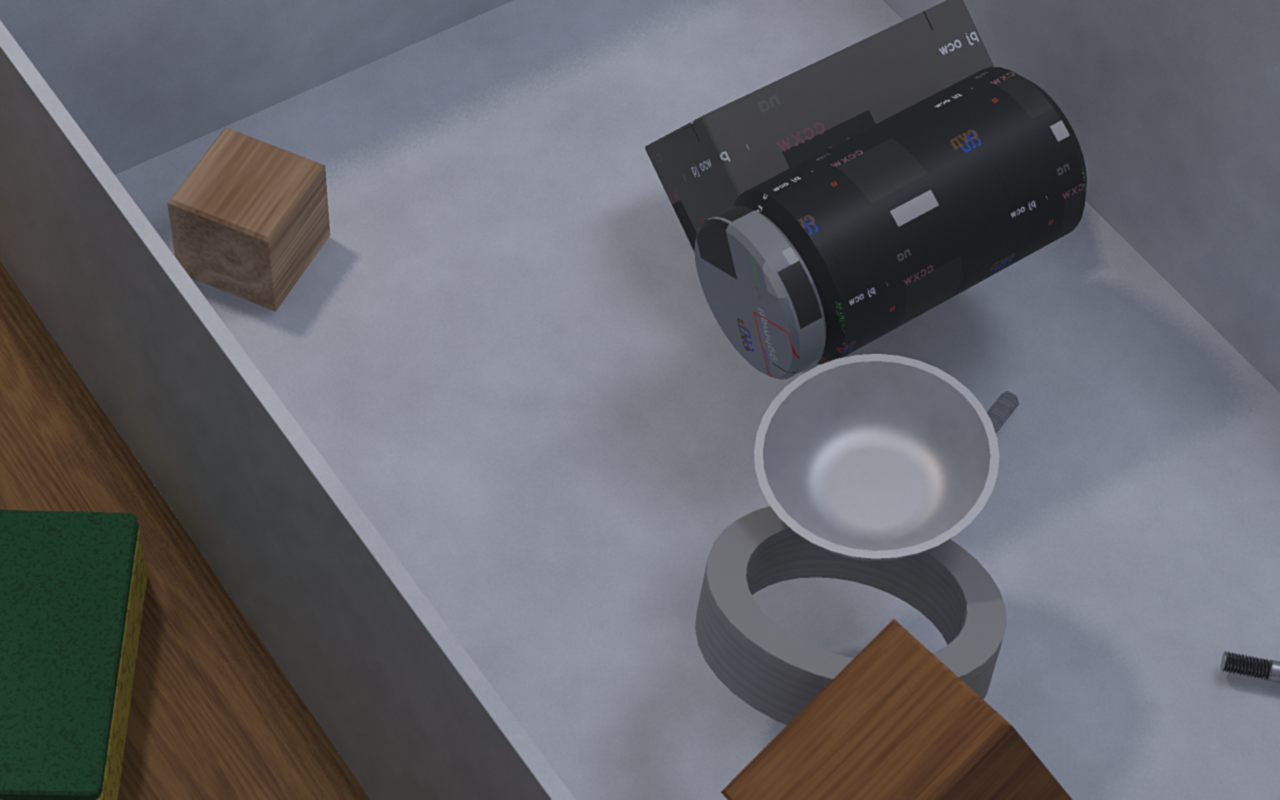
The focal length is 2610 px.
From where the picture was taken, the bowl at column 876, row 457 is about 92.3 centimetres away.
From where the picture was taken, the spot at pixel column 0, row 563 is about 92.0 centimetres away.
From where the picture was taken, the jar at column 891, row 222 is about 93.3 centimetres away.
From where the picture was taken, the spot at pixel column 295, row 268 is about 104.0 centimetres away.
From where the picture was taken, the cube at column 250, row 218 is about 100.9 centimetres away.
